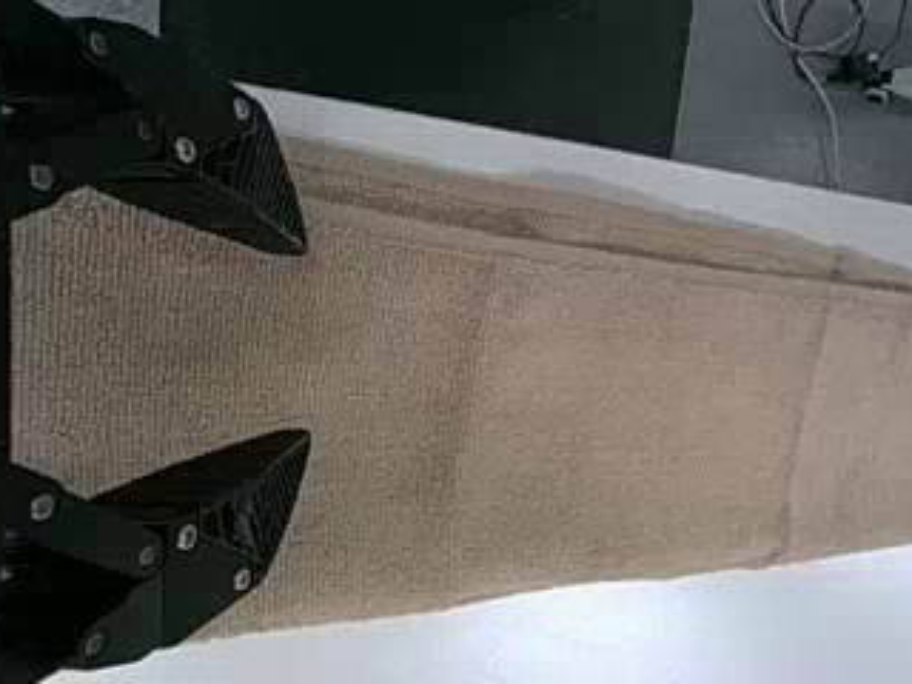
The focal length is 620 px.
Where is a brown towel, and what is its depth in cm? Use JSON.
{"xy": [614, 391], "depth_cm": 28.2}
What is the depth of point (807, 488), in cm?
35.4
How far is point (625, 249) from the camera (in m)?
0.270
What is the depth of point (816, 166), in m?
1.388
